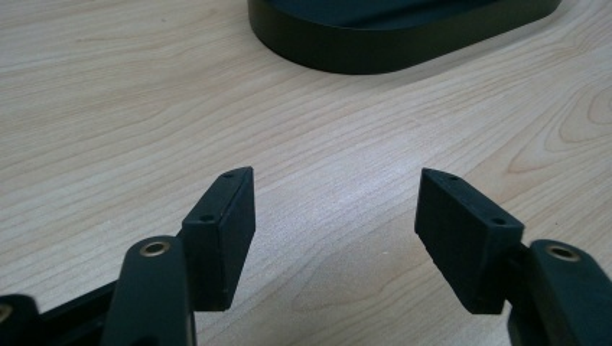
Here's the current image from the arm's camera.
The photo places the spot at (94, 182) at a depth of 14.8 cm.
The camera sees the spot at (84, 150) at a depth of 15.9 cm.
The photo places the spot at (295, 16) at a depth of 18.2 cm.
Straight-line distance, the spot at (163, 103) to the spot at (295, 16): 9.1 cm.
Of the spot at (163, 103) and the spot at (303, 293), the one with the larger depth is the spot at (163, 103).
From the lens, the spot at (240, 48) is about 21.5 cm away.
